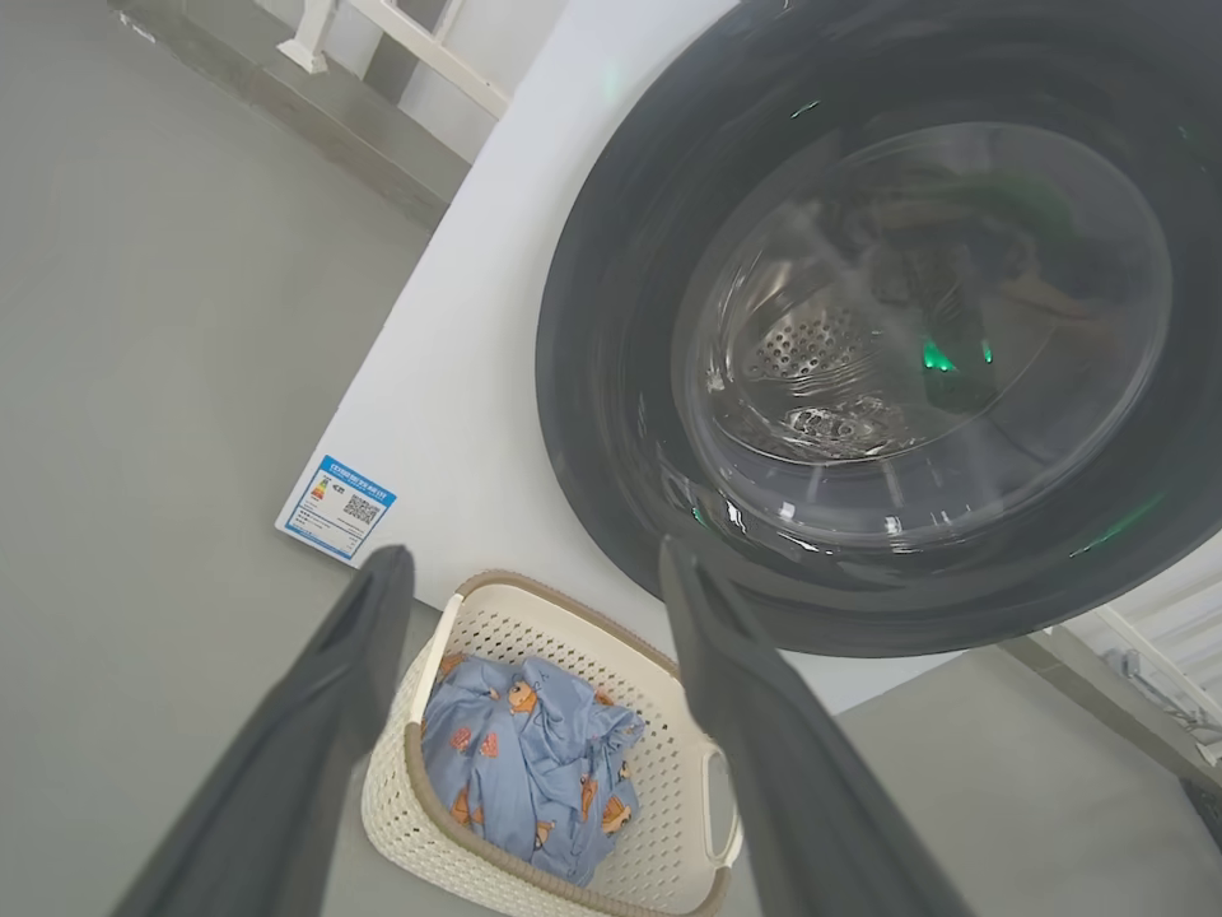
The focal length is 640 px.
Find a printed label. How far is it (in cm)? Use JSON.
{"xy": [343, 504], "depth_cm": 51.6}
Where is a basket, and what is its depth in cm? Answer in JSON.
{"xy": [512, 619], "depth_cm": 54.7}
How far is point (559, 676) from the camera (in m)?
0.54
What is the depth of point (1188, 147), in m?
0.30
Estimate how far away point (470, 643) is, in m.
0.56
